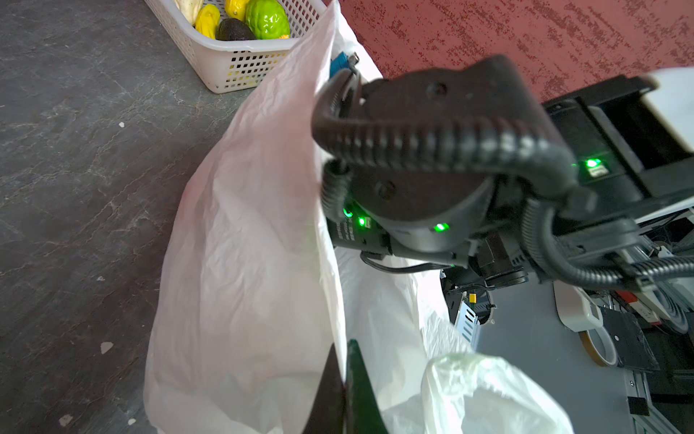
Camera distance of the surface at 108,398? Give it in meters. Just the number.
0.205

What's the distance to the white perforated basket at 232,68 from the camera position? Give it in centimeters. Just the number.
34.6

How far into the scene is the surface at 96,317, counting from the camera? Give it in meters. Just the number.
0.223

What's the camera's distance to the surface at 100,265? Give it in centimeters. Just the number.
24.0

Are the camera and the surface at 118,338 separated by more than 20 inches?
No.

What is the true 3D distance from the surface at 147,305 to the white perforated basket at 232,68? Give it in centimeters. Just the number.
30.1

